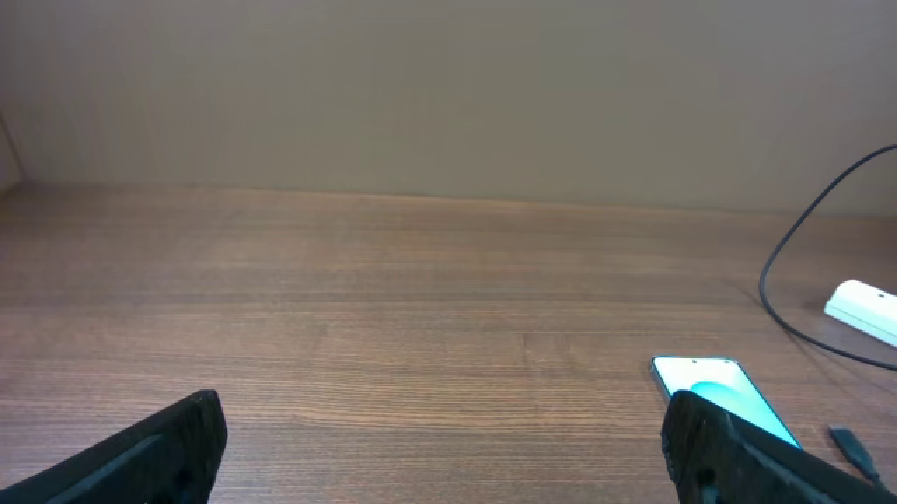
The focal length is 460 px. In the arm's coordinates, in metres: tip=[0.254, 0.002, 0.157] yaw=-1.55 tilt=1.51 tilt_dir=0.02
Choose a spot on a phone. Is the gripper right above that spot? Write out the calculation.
Phone: at (711, 377)
Going straight down, the gripper lands: below the picture
Offset right in the picture ≈ 0.209 m
Offset up in the picture ≈ 0.184 m
Picture right, in the arm's axes = (cos(yaw), sin(yaw)) = (cos(-1.55), sin(-1.55)) = (0.021, -1.000)
Picture up, in the arm's axes = (-sin(yaw), cos(yaw)) = (1.000, 0.021)
Move = offset right × picture right + offset up × picture up = 0.209 × (0.021, -1.000) + 0.184 × (1.000, 0.021) = (0.188, -0.205) m
New position = tip + move = (0.254, 0.002) + (0.188, -0.205) = (0.442, -0.203) m
Length of the move = √(0.188² + (-0.205)²) = 0.278 m
Lined up (within 0.02 m)? 0.278 ≥ 0.02, so no
